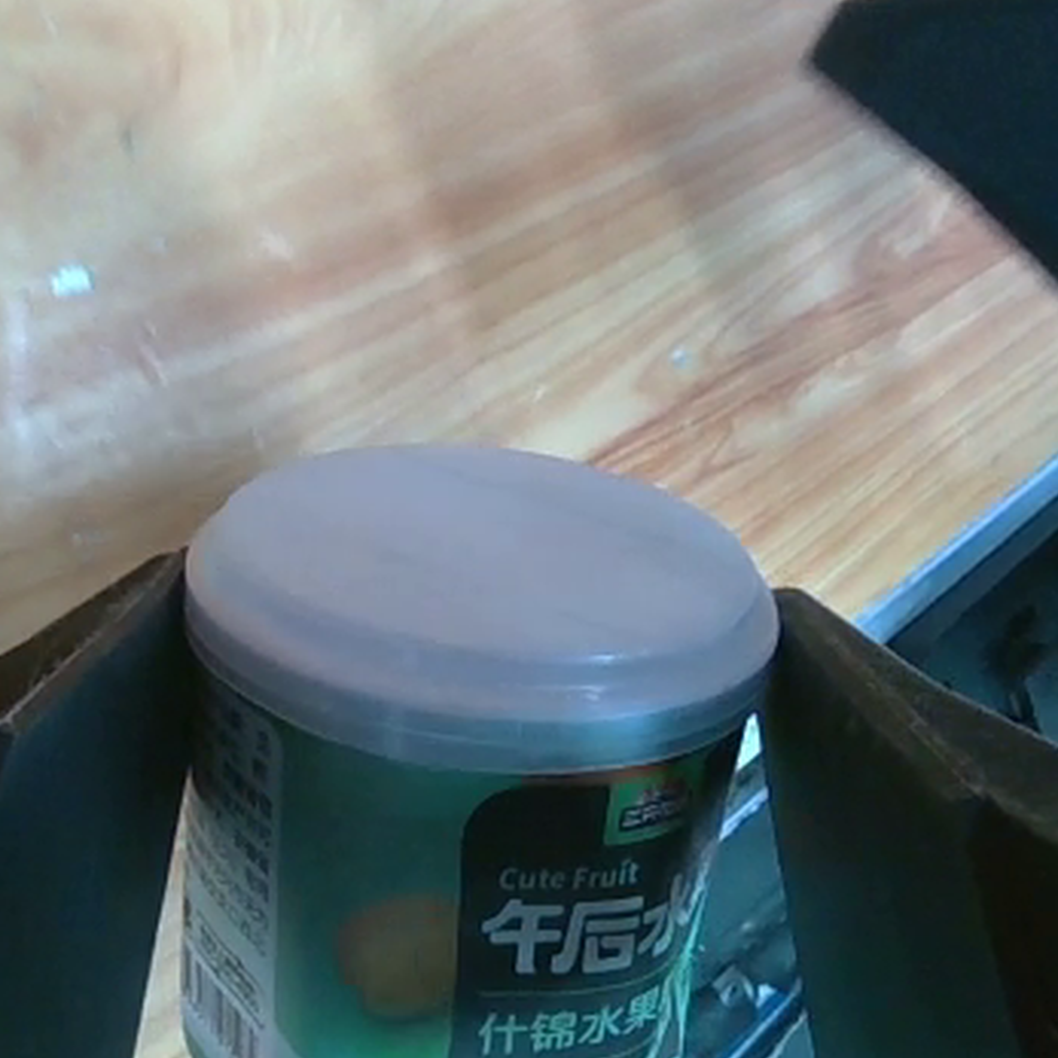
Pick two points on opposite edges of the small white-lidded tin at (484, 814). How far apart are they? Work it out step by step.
Physical span ≈ 5.5 cm
Edges: (192, 809), (716, 818)
Apparent span = √((716 - 192)² + (818 - 809)²) = 524 px
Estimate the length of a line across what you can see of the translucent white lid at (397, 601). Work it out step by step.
Physical span ≈ 6.2 cm
Edges: (189, 584), (775, 633)
Apparent span = √((775 - 189)² + (633 - 584)²) = 588 px
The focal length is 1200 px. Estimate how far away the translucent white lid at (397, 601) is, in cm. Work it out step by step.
Distance from the camera = focal length × physical span / apparent span = 1200 × 6.2 / 588 = 12.7 cm
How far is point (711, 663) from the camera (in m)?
0.119
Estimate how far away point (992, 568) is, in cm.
30.8
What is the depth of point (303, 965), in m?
0.119
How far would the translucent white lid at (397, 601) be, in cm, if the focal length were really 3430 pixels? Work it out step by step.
Distance from the camera = focal length × physical span / apparent span = 3430 × 6.2 / 588 = 36.2 cm
